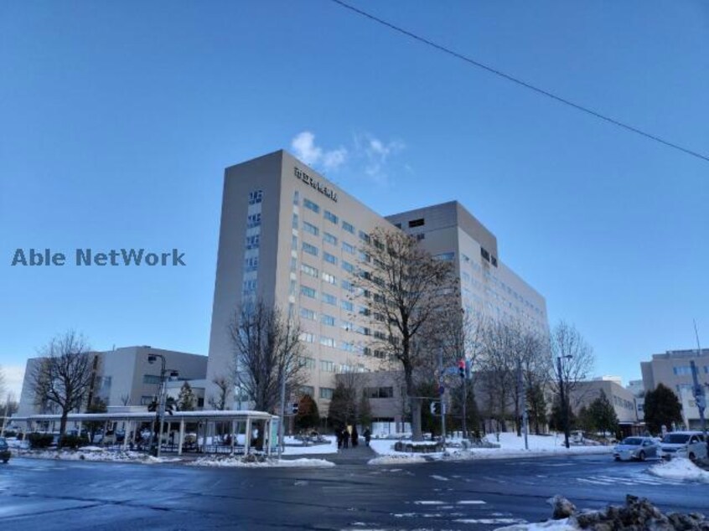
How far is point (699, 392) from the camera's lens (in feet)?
82.2

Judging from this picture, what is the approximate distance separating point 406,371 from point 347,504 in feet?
84.9

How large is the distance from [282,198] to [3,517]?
230 feet

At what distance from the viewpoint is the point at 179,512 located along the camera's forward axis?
1038 cm

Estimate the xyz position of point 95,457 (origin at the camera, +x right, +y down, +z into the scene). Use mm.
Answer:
(-15573, 11548, 32281)

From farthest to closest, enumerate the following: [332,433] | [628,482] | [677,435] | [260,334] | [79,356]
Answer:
[332,433], [79,356], [260,334], [677,435], [628,482]

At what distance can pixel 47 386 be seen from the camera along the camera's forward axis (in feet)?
183

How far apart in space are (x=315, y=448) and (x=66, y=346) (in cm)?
3196

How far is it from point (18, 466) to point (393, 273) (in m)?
24.8

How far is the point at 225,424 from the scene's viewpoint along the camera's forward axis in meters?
47.5

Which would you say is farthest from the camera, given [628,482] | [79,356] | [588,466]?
[79,356]

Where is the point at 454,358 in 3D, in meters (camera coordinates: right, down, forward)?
(9.05, 8.37, 48.59)

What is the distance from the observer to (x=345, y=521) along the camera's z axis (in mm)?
9297

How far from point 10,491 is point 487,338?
54284 mm

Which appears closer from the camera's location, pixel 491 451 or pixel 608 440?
pixel 491 451

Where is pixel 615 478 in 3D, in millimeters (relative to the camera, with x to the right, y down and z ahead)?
(9582, 7829, 19734)

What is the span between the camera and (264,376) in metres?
41.7

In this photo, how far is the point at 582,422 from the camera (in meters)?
76.4

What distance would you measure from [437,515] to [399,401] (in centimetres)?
6897

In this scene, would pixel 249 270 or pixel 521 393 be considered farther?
pixel 249 270

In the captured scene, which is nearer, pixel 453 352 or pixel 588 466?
pixel 588 466

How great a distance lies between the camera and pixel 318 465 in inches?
1045

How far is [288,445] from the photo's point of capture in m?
47.7
